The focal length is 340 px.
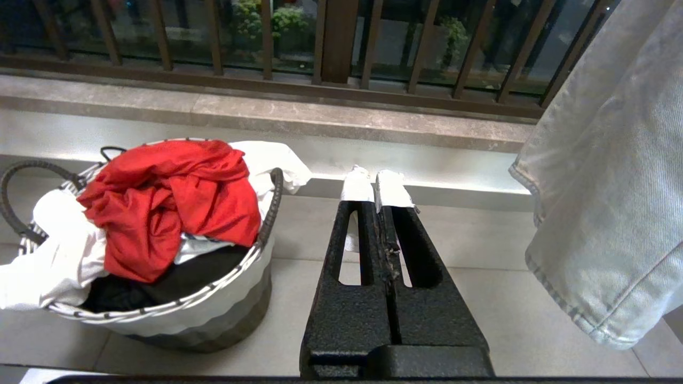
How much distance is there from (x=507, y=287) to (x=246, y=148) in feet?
2.370

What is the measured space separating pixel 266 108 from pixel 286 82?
0.281ft

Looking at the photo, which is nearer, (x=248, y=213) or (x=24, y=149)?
(x=248, y=213)

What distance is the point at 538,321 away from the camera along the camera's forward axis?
0.816 metres

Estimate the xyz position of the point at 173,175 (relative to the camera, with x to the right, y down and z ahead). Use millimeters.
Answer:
(-233, -25, 472)

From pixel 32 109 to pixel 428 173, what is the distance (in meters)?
1.031

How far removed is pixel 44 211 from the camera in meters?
0.511

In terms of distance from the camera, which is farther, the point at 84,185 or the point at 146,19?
the point at 146,19

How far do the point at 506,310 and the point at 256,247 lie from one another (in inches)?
25.75

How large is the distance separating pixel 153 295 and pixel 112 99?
24.37 inches

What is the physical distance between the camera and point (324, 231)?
3.143ft

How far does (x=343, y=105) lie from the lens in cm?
92.3

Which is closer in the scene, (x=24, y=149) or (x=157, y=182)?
(x=157, y=182)

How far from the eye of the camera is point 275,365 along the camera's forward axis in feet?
2.301

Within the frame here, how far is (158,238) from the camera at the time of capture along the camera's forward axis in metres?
0.465

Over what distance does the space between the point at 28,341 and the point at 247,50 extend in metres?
0.787

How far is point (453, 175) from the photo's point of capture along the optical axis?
1.009 metres

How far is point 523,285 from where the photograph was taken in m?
0.886

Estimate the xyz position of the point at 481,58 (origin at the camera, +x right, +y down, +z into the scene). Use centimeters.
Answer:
(34.9, -33.9, 86.5)

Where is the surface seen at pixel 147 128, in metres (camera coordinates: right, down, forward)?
(-0.513, -0.169, 0.899)

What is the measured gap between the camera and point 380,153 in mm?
964
